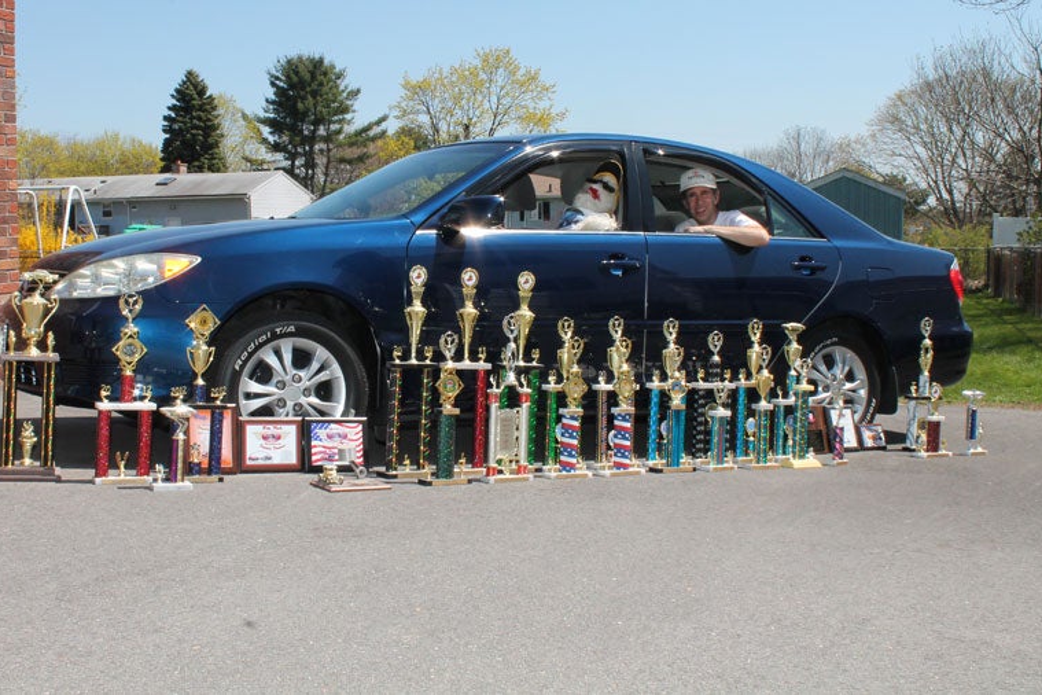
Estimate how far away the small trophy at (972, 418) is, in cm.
712.5
